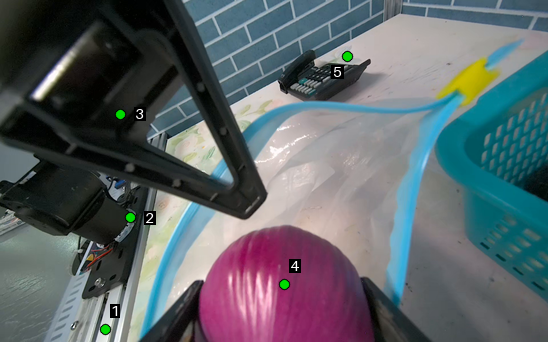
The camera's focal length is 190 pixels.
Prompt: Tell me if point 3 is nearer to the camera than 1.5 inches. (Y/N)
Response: N

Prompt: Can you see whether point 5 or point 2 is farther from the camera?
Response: point 5

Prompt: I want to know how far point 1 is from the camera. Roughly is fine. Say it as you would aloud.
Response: ten inches

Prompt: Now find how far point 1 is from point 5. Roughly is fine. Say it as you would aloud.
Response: twenty-five inches

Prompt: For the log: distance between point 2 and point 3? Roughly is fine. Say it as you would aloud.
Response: fourteen inches

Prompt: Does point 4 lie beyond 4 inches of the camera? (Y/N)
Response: N

